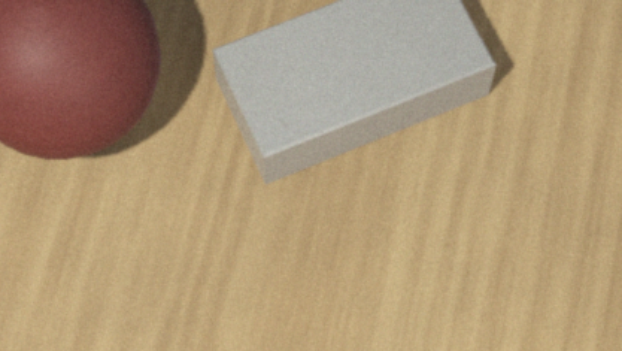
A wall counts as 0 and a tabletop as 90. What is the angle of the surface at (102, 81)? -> 38°
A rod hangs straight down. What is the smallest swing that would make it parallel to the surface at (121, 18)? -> 43°
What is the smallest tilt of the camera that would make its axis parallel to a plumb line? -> 24°
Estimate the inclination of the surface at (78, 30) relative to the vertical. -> 67°
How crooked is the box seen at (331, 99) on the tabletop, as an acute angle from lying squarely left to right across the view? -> 24°
